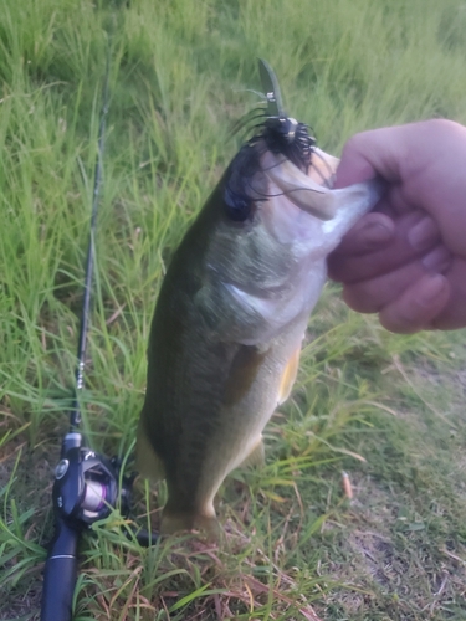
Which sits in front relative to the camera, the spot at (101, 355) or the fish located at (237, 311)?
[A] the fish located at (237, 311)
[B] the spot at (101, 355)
A
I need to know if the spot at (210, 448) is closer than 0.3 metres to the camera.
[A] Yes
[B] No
B
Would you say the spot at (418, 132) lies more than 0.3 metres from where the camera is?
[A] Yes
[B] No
A
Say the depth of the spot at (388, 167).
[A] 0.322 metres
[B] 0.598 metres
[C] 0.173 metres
B
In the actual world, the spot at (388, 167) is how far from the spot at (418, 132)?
0.031 metres.
